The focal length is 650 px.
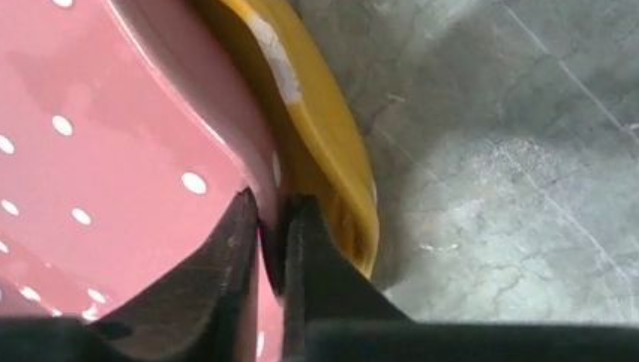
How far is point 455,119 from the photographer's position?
139mm

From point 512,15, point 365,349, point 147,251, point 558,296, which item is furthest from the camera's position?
point 147,251

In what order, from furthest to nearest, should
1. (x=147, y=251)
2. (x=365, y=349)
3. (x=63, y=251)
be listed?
(x=63, y=251)
(x=147, y=251)
(x=365, y=349)

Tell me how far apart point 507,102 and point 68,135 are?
118mm

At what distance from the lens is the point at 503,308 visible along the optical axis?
0.166 metres

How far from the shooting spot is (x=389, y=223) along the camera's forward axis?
0.168 m

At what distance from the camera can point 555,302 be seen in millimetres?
156

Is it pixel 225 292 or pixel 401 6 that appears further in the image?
pixel 401 6

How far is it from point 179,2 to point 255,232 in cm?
4.4

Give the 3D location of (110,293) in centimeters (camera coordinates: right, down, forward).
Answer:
(-7.2, 3.8, 22.4)

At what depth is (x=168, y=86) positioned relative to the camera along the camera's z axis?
11.1 centimetres

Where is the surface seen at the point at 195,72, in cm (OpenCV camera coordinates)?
(-2.2, -1.9, 11.4)

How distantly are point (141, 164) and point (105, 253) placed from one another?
53 mm

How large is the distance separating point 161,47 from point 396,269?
9.5 cm

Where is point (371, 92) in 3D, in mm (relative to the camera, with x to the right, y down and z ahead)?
(11, -20, 145)

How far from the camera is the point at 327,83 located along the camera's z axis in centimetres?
13.7

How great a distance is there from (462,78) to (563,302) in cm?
6.0

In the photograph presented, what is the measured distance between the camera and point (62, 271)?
23.1cm

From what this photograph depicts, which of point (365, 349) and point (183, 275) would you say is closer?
point (365, 349)

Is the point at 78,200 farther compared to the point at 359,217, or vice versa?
the point at 78,200

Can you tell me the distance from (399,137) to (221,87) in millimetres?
48

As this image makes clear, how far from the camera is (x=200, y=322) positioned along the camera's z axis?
0.247 feet

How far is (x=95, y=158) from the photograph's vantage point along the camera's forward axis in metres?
0.178
